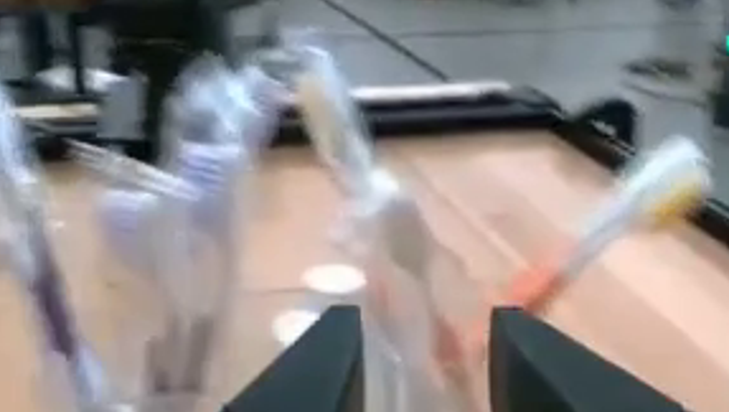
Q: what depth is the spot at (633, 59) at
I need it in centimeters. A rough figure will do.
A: Its depth is about 468 cm.
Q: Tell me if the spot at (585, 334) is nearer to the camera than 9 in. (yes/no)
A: no
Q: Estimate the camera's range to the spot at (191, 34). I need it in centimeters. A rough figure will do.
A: About 70 cm.
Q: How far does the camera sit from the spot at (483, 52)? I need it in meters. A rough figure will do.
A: I'd say 4.73 m.
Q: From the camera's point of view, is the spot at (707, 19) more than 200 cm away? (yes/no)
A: yes
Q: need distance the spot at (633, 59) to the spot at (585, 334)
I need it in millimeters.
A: That's roughly 4529 mm.
